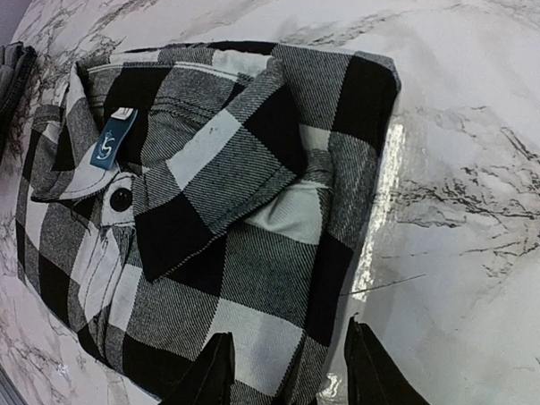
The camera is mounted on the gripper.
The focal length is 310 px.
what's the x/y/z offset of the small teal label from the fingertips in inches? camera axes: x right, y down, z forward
(-3.4, -3.3, 2.0)
